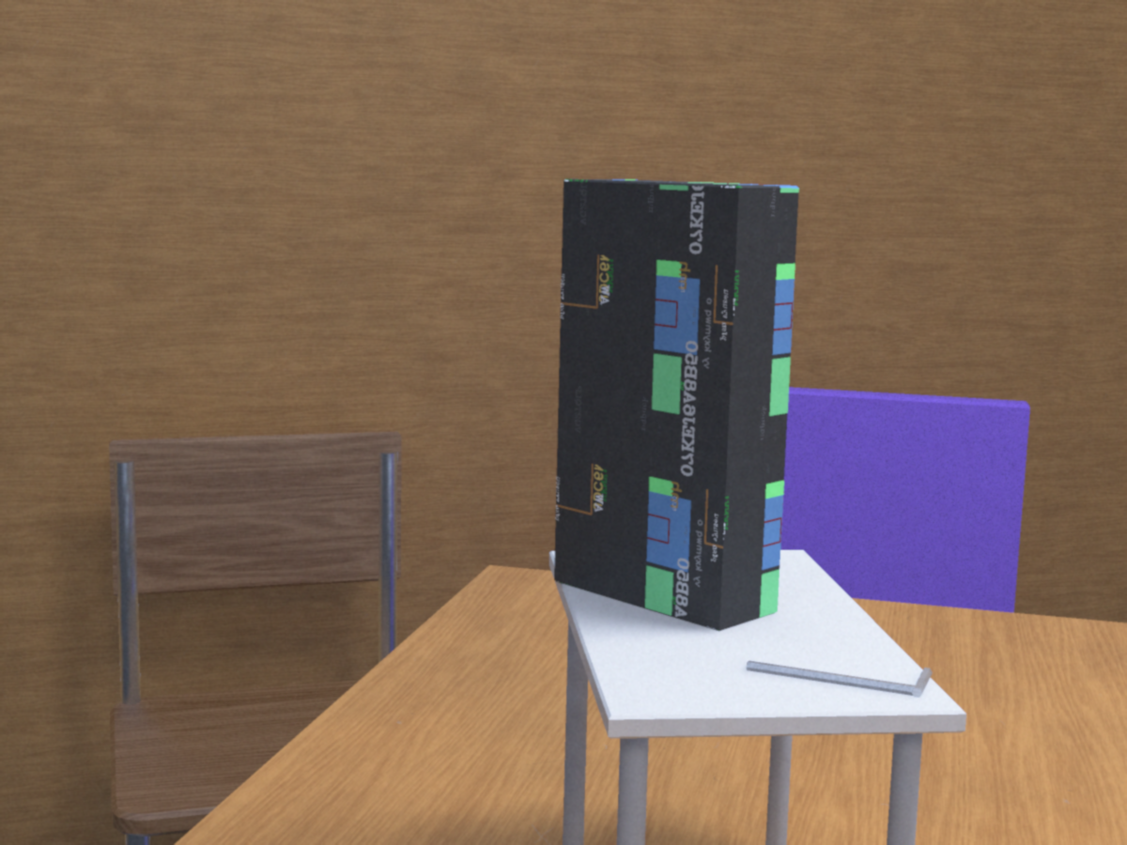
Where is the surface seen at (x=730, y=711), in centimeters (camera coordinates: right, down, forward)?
(5.6, 9.6, 49.7)

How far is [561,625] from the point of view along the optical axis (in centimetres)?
105.4

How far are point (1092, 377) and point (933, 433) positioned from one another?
1167 millimetres

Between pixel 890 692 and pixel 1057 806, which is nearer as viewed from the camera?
pixel 890 692

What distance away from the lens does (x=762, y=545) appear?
0.59 metres

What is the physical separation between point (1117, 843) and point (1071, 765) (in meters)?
0.10

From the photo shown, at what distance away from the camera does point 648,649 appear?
55.8 cm

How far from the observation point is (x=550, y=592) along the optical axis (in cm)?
113.3

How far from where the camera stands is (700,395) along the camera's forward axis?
0.57m

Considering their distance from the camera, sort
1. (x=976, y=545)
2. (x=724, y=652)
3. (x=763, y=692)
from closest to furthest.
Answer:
(x=763, y=692) → (x=724, y=652) → (x=976, y=545)

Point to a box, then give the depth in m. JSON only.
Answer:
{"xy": [674, 394], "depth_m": 0.583}

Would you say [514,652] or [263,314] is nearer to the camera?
[514,652]

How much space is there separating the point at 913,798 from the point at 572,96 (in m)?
2.08

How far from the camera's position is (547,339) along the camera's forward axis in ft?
8.35

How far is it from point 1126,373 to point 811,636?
2536mm

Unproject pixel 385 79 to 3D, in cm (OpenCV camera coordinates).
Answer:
(-28.5, -55.0, 238.9)

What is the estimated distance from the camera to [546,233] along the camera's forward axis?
2.51 metres

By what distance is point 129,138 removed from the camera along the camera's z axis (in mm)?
2291
